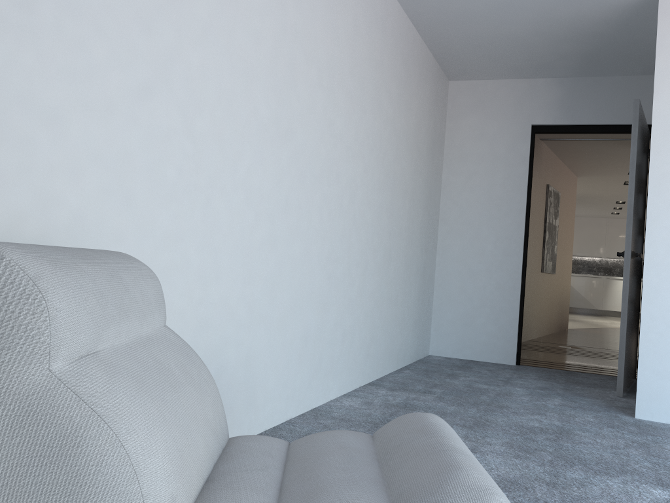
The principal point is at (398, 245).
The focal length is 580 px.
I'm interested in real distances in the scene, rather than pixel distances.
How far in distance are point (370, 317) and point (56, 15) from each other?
254 centimetres

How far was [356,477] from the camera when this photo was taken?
1034 millimetres

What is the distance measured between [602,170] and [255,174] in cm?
755

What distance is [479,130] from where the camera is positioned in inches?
203

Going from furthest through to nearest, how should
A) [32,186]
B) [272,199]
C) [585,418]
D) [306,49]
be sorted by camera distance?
[585,418] → [306,49] → [272,199] → [32,186]

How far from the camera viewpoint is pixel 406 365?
14.7 feet

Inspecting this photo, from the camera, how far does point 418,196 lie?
4.54m

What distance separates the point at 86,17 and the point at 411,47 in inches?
115

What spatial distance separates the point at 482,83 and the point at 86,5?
4100 millimetres

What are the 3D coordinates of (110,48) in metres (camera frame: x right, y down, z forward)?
(-0.78, -0.54, 1.57)

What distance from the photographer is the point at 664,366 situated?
3.22 m

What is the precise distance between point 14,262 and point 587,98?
15.7 ft

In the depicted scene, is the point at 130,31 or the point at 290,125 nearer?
the point at 130,31

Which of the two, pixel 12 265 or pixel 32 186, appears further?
pixel 32 186

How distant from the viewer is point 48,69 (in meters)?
1.39

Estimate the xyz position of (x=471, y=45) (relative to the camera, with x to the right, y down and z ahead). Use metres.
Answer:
(0.56, -1.54, 4.43)

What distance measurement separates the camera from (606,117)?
15.9 ft

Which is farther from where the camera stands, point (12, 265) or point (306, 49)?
point (306, 49)

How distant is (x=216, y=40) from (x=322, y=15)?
0.90 m

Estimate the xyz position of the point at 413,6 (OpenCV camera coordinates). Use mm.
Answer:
(106, -1601, 3851)

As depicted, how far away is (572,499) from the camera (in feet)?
6.43

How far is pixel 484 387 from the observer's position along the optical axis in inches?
151

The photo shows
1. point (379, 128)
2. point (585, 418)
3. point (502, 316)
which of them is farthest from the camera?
point (502, 316)
